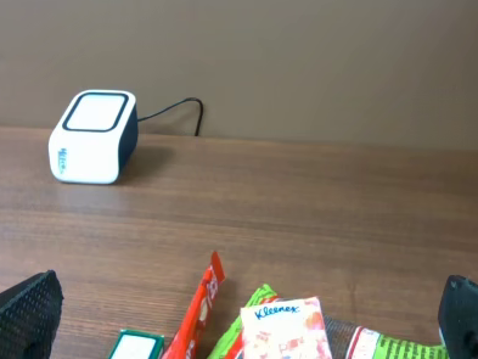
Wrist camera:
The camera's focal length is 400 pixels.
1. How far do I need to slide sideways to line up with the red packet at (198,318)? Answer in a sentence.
To line the gripper up with the red packet at (198,318), it needs to move 39 mm left.
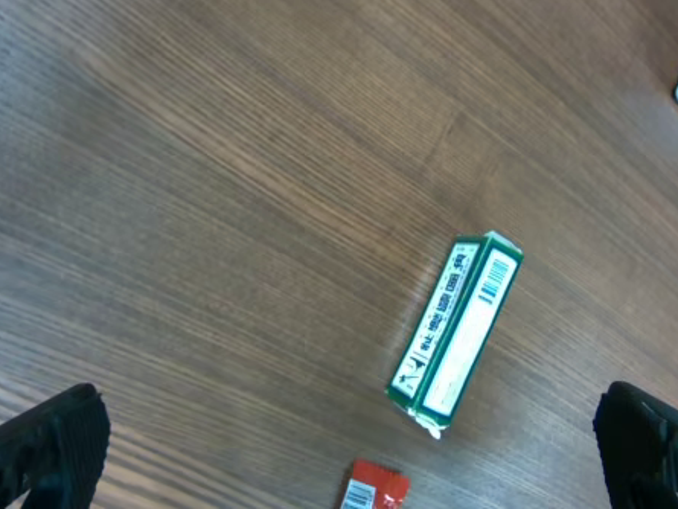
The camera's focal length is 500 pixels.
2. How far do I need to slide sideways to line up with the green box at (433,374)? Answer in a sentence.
To line the gripper up with the green box, it needs to move 38 mm right.
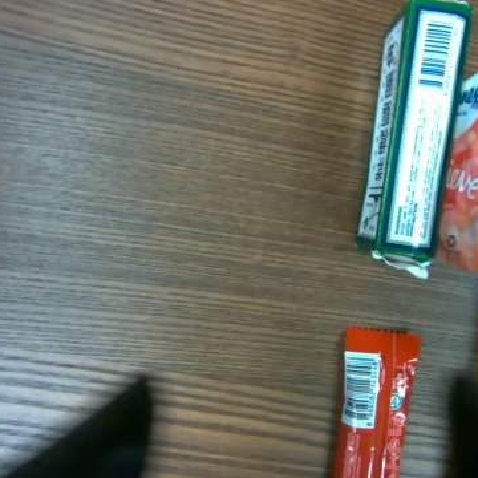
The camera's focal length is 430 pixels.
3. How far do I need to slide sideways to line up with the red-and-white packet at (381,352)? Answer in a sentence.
To line the gripper up with the red-and-white packet at (381,352), it needs to move 35 mm right.
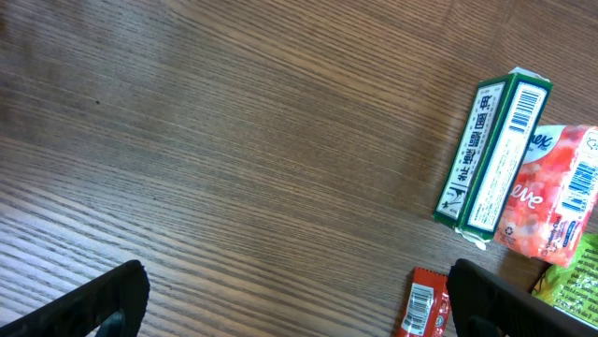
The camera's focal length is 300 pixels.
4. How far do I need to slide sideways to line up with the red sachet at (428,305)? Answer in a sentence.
To line the gripper up with the red sachet at (428,305), it needs to move 88 mm right.
